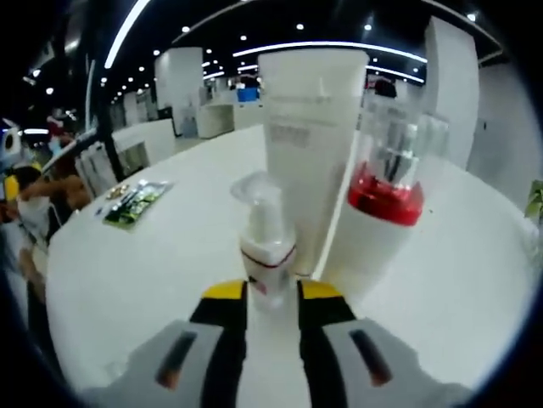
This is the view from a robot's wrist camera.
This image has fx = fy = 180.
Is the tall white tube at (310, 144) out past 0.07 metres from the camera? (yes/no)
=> yes
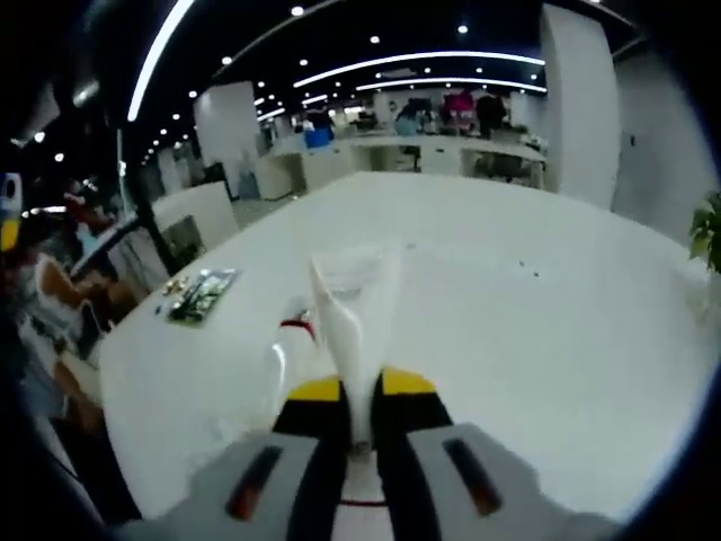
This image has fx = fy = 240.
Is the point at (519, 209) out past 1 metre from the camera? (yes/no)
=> no
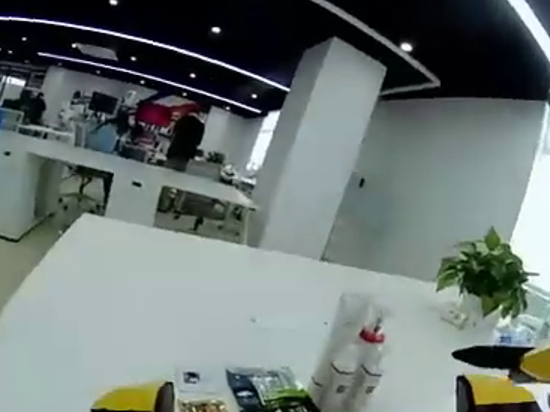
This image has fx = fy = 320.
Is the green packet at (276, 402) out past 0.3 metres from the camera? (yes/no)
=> yes
